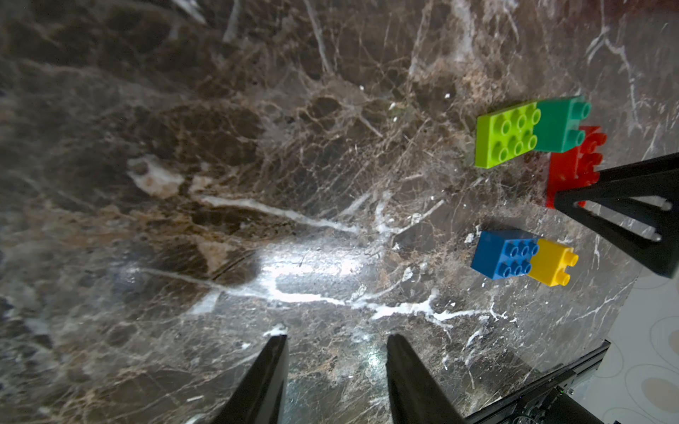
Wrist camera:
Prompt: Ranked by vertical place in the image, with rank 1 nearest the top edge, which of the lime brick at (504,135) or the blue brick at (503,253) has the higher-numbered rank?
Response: the blue brick

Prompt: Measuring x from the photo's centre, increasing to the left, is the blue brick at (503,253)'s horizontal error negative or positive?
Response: negative

